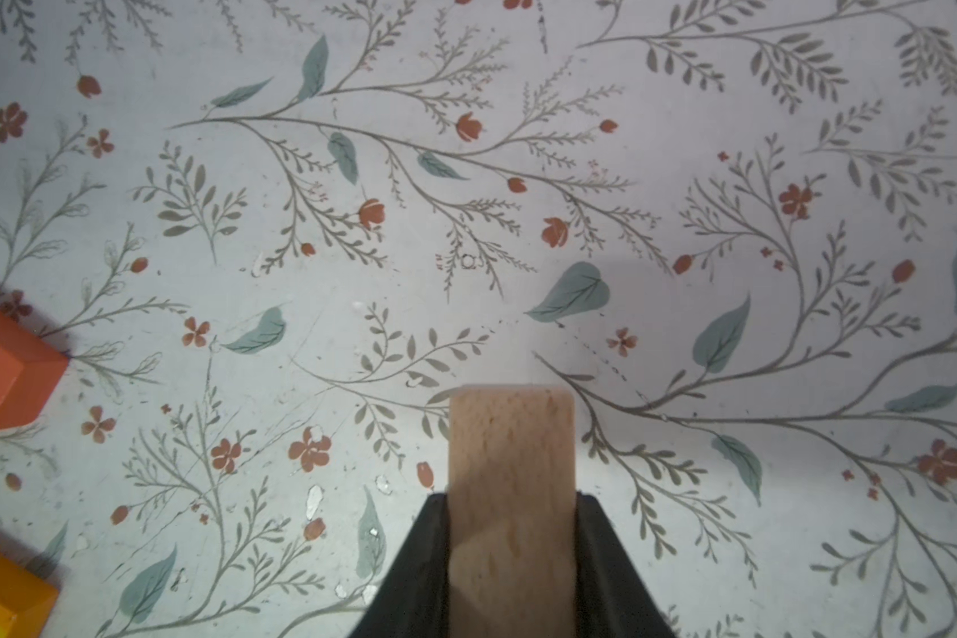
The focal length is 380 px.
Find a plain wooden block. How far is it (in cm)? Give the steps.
Location: (511, 435)
Edge pixels: (450, 518), (574, 518)
Span in pixels = 574 − 450 = 124 px
Physical span ≈ 2.7 cm
Distance from the camera = focal length × physical span / span in pixels = 380 × 2.7 / 124 = 8.3 cm
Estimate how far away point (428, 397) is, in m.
0.155
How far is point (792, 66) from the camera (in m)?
0.157
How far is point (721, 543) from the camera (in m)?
0.145
